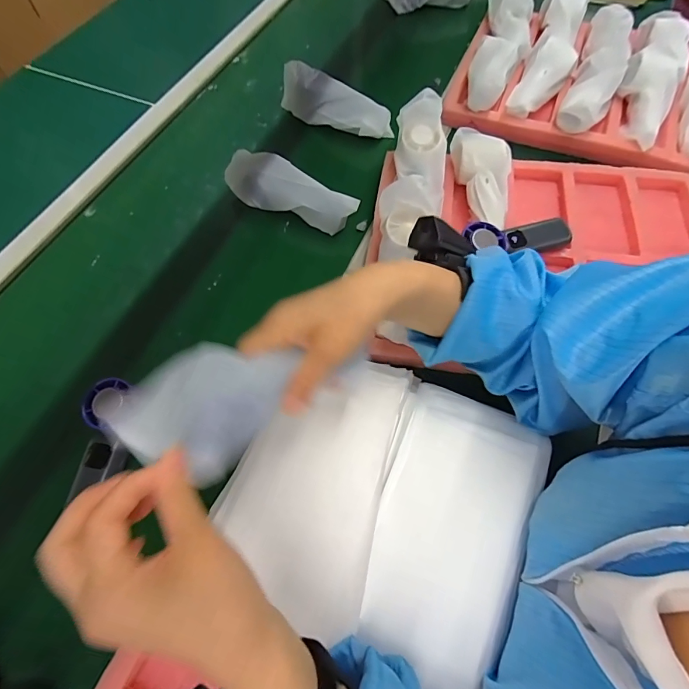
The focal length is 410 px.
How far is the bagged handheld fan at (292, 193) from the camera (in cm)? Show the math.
Opposite edges: (228, 163), (346, 223)
True size ≈ 18.1 cm
Size in the image = sqrt((346 - 228)^2 + (223 - 163)^2) = 132 px
Depth = focal length * true size / size in the image = 410 * 18.1 / 132 = 56.2 cm
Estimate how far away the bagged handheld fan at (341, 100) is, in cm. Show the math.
Opposite edges: (283, 81), (393, 137)
True size ≈ 19.4 cm
Size in the image = sqrt((393 - 283)^2 + (137 - 81)^2) = 123 px
Depth = focal length * true size / size in the image = 410 * 19.4 / 123 = 64.7 cm
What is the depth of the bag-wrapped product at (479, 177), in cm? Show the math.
Opposite edges: (483, 133), (475, 219)
True size ≈ 11.5 cm
Size in the image = sqrt((483 - 475)^2 + (219 - 133)^2) = 86 px
Depth = focal length * true size / size in the image = 410 * 11.5 / 86 = 54.8 cm
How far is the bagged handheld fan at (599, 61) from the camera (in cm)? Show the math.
Opposite edges: (622, 5), (573, 134)
True size ≈ 21.9 cm
Size in the image = sqrt((622 - 573)^2 + (134 - 5)^2) = 138 px
Depth = focal length * true size / size in the image = 410 * 21.9 / 138 = 65.1 cm
